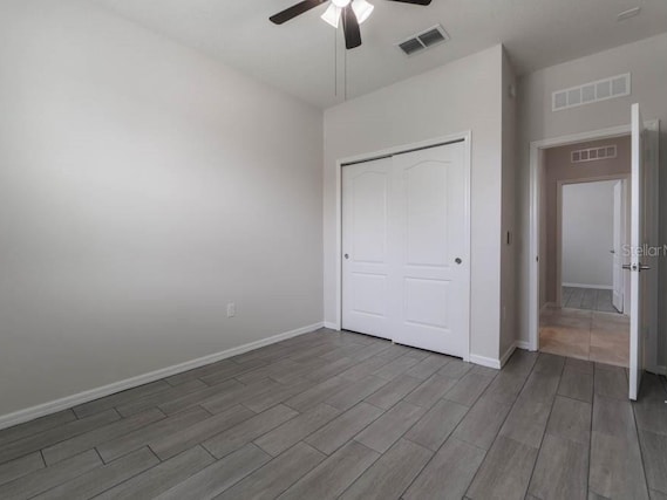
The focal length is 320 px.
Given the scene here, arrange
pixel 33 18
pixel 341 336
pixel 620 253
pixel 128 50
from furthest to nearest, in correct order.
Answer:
pixel 620 253 > pixel 341 336 > pixel 128 50 > pixel 33 18

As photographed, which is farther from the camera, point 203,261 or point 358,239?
point 358,239

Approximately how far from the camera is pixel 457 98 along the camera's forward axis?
10.4 feet

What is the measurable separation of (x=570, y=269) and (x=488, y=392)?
711cm

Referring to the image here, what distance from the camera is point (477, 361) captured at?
3065 millimetres

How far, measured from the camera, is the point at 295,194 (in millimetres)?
3868

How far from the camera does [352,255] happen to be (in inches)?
160

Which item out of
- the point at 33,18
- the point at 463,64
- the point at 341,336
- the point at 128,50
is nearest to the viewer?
the point at 33,18

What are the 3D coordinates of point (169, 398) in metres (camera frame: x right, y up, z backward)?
(-1.24, -1.12, -2.32)

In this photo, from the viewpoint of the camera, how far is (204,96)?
116 inches

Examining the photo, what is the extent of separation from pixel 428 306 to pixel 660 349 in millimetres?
1919

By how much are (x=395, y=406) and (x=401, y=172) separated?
2.37 meters

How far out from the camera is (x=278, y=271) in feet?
12.0

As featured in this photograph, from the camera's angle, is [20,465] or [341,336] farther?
[341,336]

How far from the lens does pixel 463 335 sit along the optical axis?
3.15 metres

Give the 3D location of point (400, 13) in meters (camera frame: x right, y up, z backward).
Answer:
(0.50, 1.81, -2.46)

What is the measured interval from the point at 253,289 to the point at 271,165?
1407mm

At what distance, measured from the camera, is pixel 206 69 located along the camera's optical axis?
2.95m

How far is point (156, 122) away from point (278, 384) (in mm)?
2416

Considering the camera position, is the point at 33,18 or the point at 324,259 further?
the point at 324,259

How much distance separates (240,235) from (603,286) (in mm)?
8383

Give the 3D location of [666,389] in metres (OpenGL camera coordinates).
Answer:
(2.57, -1.08, -2.60)

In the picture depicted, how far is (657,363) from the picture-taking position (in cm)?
291
